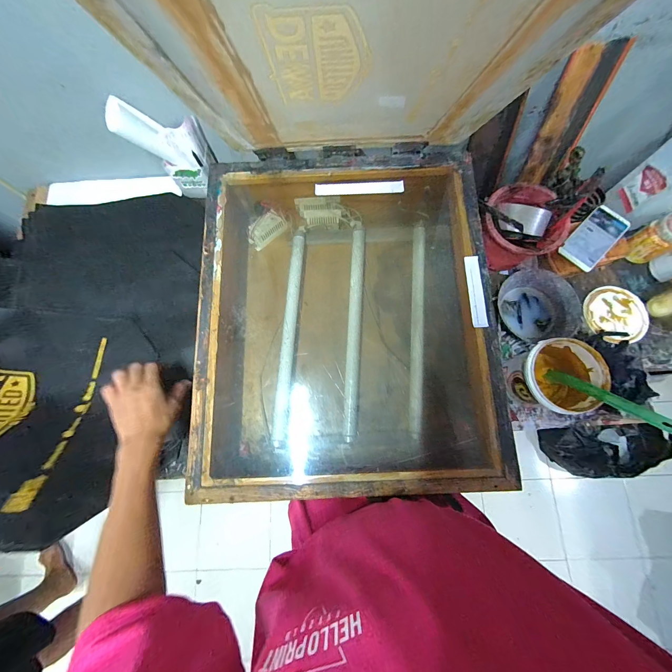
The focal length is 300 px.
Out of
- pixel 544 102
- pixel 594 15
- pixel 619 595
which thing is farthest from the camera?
pixel 619 595

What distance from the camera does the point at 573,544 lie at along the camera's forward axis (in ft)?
3.819

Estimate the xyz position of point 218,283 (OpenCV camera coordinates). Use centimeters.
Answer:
(-20.8, -9.3, 52.6)

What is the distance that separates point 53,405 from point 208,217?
1.441 feet

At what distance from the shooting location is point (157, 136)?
58.7 cm

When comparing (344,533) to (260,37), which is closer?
(260,37)

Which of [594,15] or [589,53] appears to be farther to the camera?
[589,53]

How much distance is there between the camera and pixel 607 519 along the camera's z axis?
1195 mm

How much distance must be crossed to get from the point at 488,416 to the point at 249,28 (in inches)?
21.04

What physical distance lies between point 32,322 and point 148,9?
610 millimetres

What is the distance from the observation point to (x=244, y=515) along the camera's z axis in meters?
1.295

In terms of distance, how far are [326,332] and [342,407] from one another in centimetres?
16.0

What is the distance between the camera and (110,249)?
654 millimetres

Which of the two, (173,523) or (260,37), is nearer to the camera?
(260,37)

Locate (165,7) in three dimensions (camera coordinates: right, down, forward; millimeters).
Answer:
(-121, -233, 211)

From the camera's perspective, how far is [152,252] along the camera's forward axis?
653 mm

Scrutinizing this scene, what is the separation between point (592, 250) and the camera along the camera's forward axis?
2.039 feet

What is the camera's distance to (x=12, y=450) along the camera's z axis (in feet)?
1.533

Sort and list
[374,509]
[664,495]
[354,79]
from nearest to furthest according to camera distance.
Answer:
[354,79]
[374,509]
[664,495]

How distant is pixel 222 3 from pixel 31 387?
654 millimetres

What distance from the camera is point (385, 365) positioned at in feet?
1.987

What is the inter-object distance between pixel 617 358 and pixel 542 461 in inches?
34.54

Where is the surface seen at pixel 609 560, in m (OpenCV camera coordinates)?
(1.045, 0.857, 1.138)
